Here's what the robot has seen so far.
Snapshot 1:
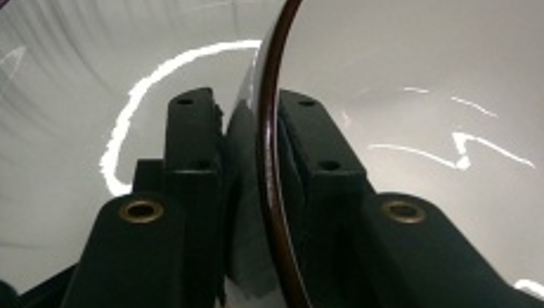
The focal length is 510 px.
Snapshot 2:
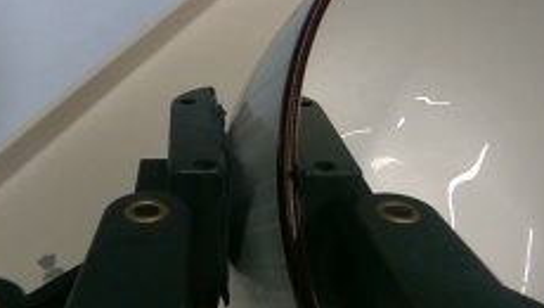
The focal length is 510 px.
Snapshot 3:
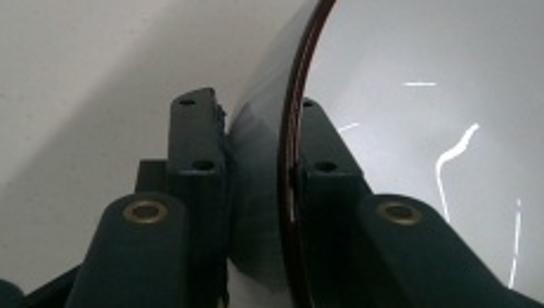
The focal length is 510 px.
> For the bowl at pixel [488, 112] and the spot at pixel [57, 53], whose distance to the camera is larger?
the bowl at pixel [488, 112]
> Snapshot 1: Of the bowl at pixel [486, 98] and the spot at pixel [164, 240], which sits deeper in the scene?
the bowl at pixel [486, 98]
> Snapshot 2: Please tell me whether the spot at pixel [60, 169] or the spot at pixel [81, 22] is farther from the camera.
the spot at pixel [81, 22]
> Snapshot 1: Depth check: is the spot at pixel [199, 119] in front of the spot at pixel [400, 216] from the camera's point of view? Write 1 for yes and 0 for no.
0
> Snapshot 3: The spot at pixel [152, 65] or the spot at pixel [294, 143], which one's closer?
the spot at pixel [294, 143]
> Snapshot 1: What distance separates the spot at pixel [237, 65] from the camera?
~0.148 metres
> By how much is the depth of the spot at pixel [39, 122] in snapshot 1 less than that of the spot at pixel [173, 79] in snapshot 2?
0.109 metres
